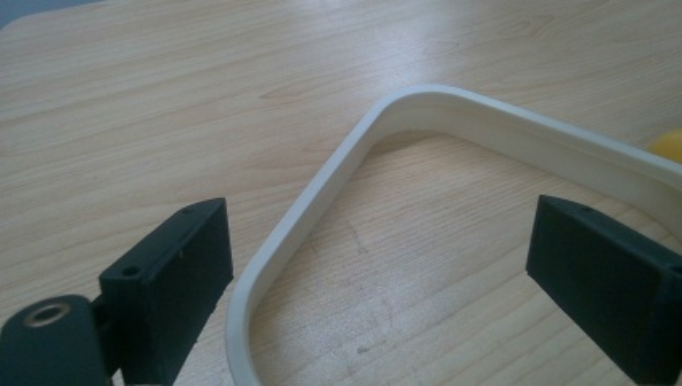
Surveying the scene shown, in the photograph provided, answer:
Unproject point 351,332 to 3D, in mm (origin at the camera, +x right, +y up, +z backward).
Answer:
(4, -58, -146)

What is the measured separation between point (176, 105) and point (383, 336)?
186 millimetres

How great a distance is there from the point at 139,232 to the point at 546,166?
8.58 inches

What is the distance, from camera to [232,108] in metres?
0.222

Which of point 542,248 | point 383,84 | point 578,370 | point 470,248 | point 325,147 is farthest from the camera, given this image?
point 383,84

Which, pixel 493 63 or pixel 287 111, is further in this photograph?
pixel 493 63

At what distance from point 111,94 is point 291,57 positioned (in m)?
0.123

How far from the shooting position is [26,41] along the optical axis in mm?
261

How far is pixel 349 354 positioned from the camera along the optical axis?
140 mm

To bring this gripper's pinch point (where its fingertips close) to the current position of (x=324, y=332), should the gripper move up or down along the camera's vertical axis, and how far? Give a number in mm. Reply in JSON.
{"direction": "down", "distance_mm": 51}

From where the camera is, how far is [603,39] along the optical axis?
275mm

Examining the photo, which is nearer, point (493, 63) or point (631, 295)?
point (631, 295)

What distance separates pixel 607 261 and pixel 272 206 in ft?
0.467

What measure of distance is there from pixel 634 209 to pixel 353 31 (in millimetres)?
220

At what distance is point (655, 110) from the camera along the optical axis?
0.228 metres

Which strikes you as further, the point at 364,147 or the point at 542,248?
the point at 364,147

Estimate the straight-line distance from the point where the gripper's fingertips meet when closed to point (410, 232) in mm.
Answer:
65

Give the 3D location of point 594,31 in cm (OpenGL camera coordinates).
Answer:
(20.5, 13.1, -28.1)

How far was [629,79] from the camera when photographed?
246mm

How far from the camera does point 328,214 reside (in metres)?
0.178

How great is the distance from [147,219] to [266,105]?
0.323 feet

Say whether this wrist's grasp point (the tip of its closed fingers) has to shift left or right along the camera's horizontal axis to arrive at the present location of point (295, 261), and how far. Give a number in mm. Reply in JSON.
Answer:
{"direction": "left", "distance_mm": 32}

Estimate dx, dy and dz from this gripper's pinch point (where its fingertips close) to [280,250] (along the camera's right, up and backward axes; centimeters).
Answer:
(-3.4, -1.5, -2.3)

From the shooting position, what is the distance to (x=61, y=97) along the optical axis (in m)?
0.226

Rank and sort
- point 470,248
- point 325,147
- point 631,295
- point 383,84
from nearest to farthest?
1. point 631,295
2. point 470,248
3. point 325,147
4. point 383,84

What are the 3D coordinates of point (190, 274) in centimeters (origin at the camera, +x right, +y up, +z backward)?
(-3.3, -1.8, -7.5)

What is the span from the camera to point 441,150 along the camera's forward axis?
0.204 metres
